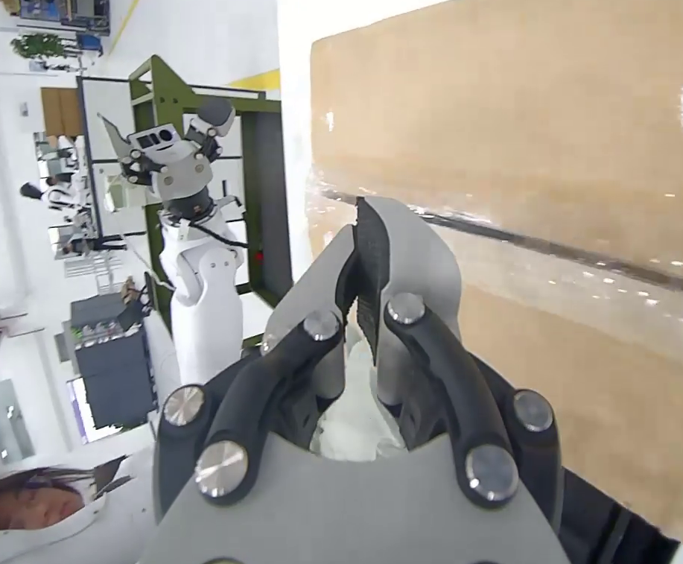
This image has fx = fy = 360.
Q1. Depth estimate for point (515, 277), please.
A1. about 18.2 cm

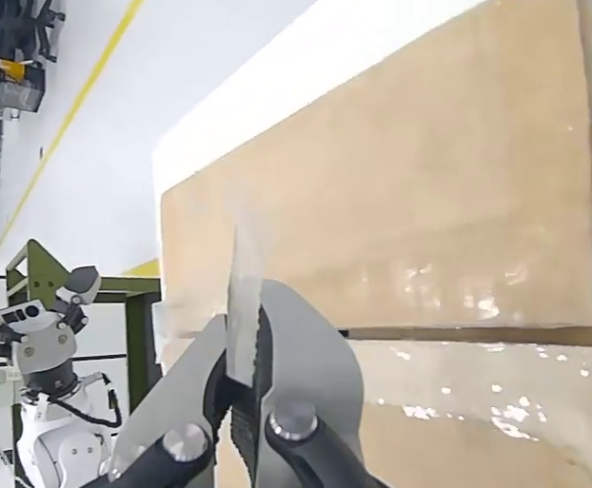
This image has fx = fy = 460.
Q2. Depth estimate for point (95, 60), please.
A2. about 304.2 cm

